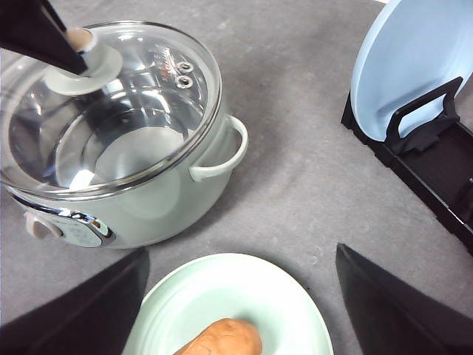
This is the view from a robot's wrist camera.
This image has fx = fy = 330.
Input: If you had to point to where the lid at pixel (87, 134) is, would you point right or left of centre?
Output: left
Input: If the lid is going to bump into the potato by moving sideways, it has to move which way in the picture, left or right?
Output: right
Input: Relative to the potato, does the lid belong to the foreground or the background of the shot?
Output: the background
